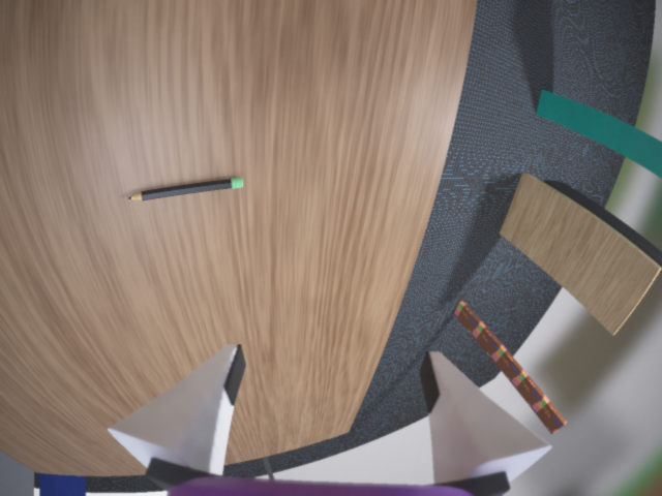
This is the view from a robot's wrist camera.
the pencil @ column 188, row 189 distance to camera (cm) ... 25
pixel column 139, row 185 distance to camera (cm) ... 23
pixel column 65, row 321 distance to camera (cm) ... 26
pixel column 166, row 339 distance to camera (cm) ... 34
